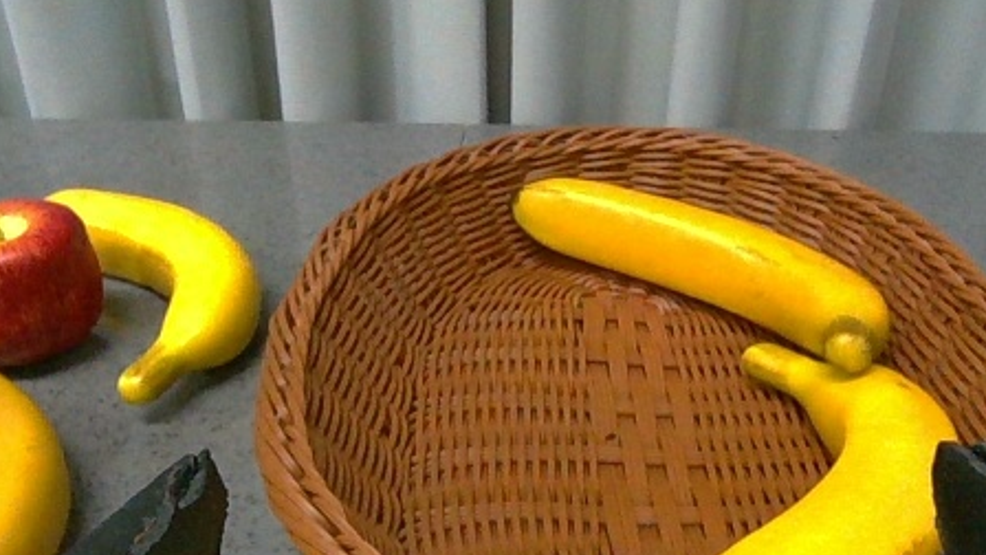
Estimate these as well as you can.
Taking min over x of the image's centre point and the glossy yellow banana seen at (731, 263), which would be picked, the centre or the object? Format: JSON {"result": "the centre"}
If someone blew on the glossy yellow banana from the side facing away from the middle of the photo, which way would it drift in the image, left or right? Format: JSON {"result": "left"}
